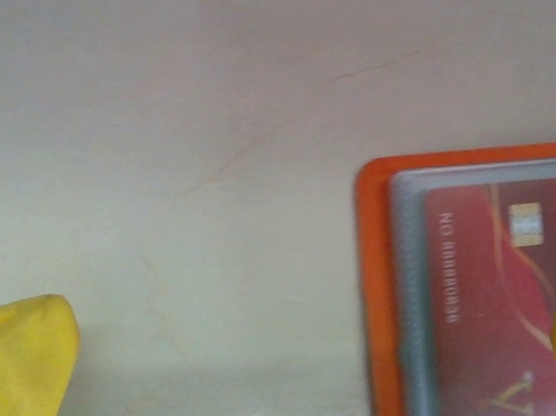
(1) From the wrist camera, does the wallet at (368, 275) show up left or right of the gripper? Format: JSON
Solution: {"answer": "right"}
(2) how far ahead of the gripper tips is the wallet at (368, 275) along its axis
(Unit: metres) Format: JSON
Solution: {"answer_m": 0.03}
